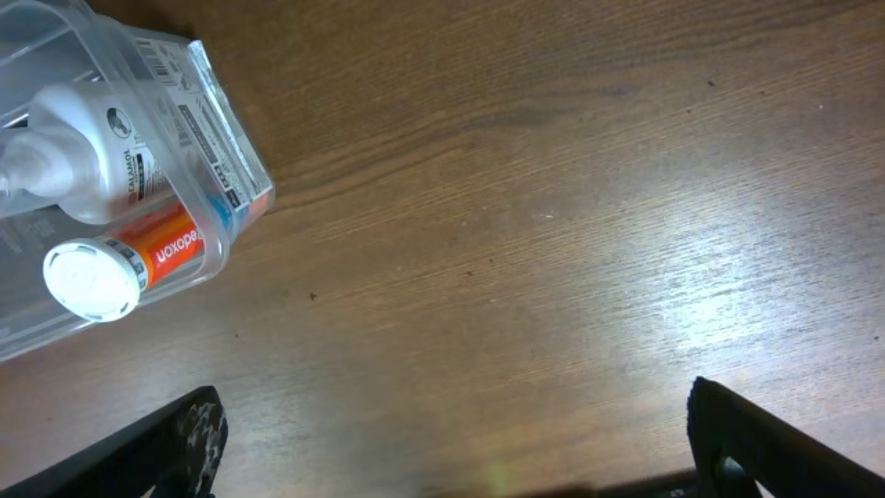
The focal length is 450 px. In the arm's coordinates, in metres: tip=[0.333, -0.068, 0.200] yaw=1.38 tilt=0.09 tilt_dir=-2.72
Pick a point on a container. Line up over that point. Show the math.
Container: at (65, 46)
Going straight down, the gripper lands at: (456, 187)
Error right in the image ≈ -0.177 m
Error up in the image ≈ 0.079 m
Image right, in the arm's axes = (cos(yaw), sin(yaw)) = (cos(1.38), sin(1.38)) = (0.190, 0.982)
Image up, in the arm's axes = (-sin(yaw), cos(yaw)) = (-0.982, 0.190)
Move = error right · image right + error up · image up = -0.177 · (0.190, 0.982) + 0.079 · (-0.982, 0.190) = (-0.111, -0.159) m
New position = tip + move = (0.333, -0.068) + (-0.111, -0.159) = (0.222, -0.227) m
Length of the move = √((-0.111)² + (-0.159)²) = 0.194 m
Already lined up (within 0.02 m)? 0.194 ≥ 0.02, so no
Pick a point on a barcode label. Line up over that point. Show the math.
Barcode label: at (145, 47)
Going straight down, the gripper lands at: (456, 187)
Error right in the image ≈ -0.149 m
Error up in the image ≈ 0.079 m
Image right, in the arm's axes = (cos(yaw), sin(yaw)) = (cos(1.38), sin(1.38)) = (0.190, 0.982)
Image up, in the arm's axes = (-sin(yaw), cos(yaw)) = (-0.982, 0.190)
Move = error right · image right + error up · image up = -0.149 · (0.190, 0.982) + 0.079 · (-0.982, 0.190) = (-0.106, -0.131) m
New position = tip + move = (0.333, -0.068) + (-0.106, -0.131) = (0.227, -0.199) m
Length of the move = √((-0.106)² + (-0.131)²) = 0.169 m
Already lined up (within 0.02 m)? 0.169 ≥ 0.02, so no
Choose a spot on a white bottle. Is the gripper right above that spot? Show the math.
White bottle: at (78, 161)
Going straight down, the gripper lands at: (456, 187)
Error right in the image ≈ -0.158 m
Error up in the image ≈ 0.033 m
Image right, in the arm's axes = (cos(yaw), sin(yaw)) = (cos(1.38), sin(1.38)) = (0.190, 0.982)
Image up, in the arm's axes = (-sin(yaw), cos(yaw)) = (-0.982, 0.190)
Move = error right · image right + error up · image up = -0.158 · (0.190, 0.982) + 0.033 · (-0.982, 0.190) = (-0.062, -0.149) m
New position = tip + move = (0.333, -0.068) + (-0.062, -0.149) = (0.271, -0.217) m
Length of the move = √((-0.062)² + (-0.149)²) = 0.161 m
Lined up (within 0.02 m)? 0.161 ≥ 0.02, so no
